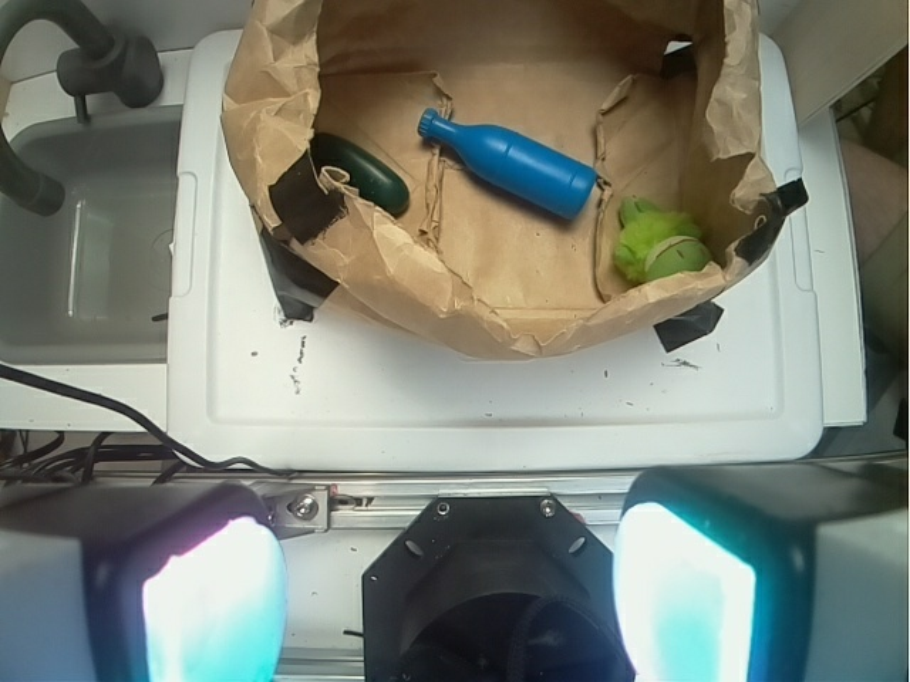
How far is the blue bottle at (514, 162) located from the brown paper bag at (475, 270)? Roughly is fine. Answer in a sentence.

The segment joining the blue bottle at (514, 162) and the brown paper bag at (475, 270) has a length of 68 mm.

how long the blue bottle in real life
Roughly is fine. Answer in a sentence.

The estimate for the length of the blue bottle is 111 mm.

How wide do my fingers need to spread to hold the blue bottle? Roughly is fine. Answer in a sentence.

The estimated width of the blue bottle is 31 mm.

